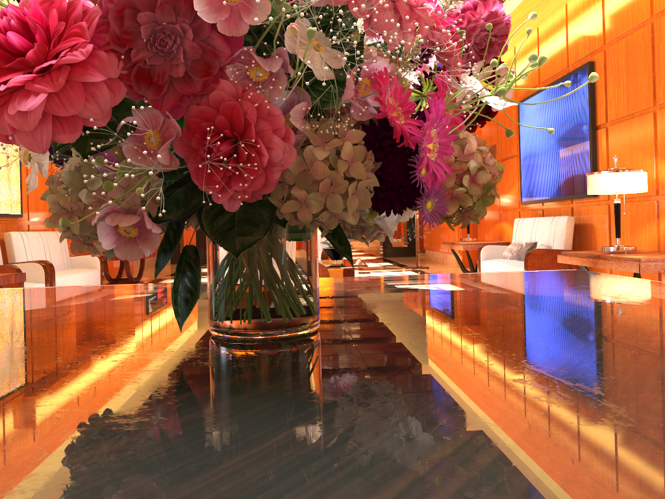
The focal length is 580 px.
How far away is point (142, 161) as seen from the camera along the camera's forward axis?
0.53 metres

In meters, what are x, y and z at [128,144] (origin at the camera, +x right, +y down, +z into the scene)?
(-0.19, -0.07, 0.52)

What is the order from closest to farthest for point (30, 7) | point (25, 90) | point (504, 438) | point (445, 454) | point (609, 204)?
point (445, 454) < point (504, 438) < point (25, 90) < point (30, 7) < point (609, 204)

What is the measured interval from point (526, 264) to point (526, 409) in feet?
20.3

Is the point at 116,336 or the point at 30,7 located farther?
the point at 116,336

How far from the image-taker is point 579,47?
647 centimetres

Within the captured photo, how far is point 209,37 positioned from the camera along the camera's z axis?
49 centimetres

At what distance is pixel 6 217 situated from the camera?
7322mm

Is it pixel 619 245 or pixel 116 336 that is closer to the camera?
pixel 116 336

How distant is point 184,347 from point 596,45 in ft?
21.5

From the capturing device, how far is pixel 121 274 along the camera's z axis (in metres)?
10.1

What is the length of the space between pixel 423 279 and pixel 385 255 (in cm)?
1496

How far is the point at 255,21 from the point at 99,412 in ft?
1.07

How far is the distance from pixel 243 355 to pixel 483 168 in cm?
36

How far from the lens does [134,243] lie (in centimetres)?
56

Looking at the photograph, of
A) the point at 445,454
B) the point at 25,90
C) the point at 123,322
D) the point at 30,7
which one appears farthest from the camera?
the point at 123,322

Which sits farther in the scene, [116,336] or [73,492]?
[116,336]

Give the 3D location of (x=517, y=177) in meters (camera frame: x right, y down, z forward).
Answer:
(2.70, -0.72, 8.37)

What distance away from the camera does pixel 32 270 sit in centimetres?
632

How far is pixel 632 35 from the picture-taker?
5452mm

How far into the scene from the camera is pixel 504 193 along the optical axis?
8.93 m

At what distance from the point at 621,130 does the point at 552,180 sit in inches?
58.2

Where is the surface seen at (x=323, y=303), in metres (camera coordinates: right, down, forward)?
(-0.02, 0.13, 0.99)
